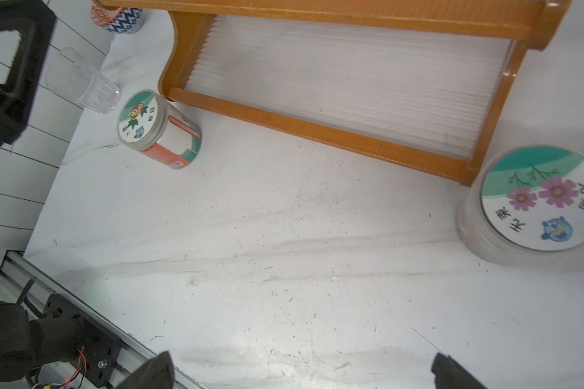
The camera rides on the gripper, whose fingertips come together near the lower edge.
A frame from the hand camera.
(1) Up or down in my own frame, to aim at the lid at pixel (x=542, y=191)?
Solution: up
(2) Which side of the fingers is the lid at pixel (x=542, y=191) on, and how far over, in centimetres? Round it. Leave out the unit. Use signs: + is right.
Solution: +18
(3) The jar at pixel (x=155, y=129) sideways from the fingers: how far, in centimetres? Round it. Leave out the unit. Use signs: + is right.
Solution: -21
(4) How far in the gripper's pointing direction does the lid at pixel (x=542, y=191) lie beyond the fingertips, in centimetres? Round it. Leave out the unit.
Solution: 13
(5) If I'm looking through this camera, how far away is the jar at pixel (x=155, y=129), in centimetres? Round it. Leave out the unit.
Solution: 38
